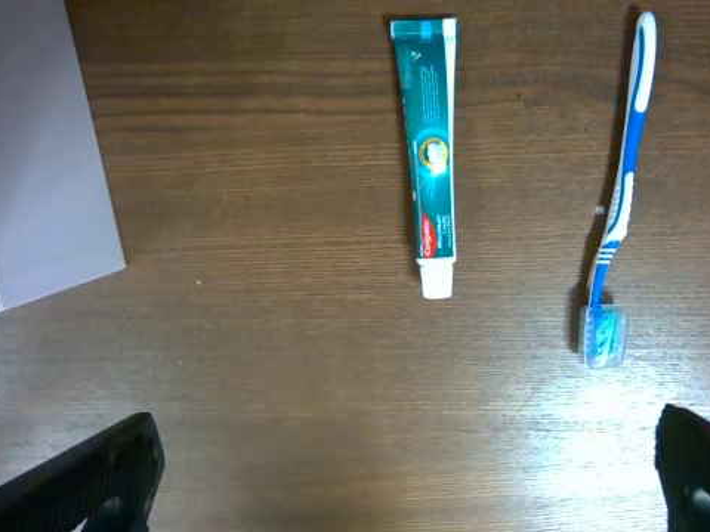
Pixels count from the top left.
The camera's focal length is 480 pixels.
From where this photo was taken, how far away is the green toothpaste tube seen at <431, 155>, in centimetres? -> 25 centimetres
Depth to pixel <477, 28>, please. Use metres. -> 0.25 metres
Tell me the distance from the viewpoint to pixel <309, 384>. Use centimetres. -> 30 centimetres
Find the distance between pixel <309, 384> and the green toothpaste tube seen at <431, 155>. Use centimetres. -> 16 centimetres
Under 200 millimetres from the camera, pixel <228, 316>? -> no
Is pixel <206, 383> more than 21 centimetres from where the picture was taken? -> yes
